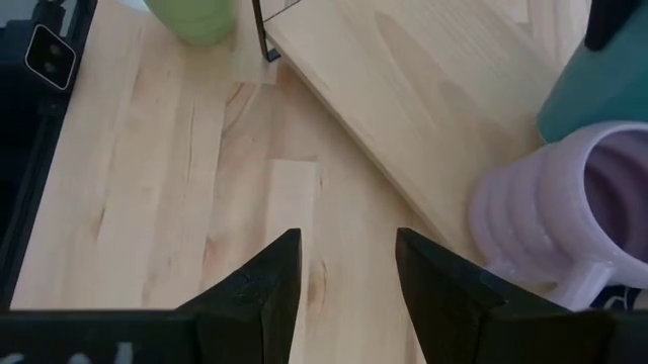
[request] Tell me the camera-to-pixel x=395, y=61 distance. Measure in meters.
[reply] Around 0.293 m.
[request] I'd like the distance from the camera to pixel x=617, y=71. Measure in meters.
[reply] Around 0.194 m.
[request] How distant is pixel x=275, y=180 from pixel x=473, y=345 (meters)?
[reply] Somewhere around 0.253 m.
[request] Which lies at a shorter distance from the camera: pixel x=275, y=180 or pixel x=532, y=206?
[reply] Pixel x=532, y=206, by the look of it.
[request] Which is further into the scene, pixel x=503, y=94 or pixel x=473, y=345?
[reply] Pixel x=503, y=94 is further away.
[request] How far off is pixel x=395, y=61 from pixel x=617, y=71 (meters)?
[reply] Approximately 0.154 m.
